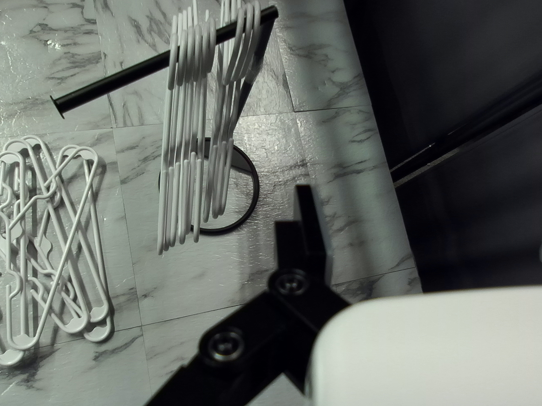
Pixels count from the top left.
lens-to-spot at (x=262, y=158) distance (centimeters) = 72.2
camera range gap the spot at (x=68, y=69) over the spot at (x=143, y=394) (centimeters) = 8.9
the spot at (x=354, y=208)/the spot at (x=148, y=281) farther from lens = spot at (x=354, y=208)
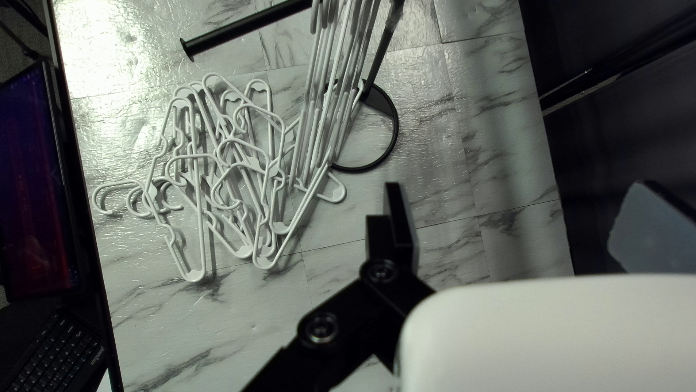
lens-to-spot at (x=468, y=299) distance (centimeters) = 7.4
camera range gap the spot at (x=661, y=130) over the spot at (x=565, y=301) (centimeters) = 52.8
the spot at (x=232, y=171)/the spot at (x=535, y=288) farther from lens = spot at (x=232, y=171)
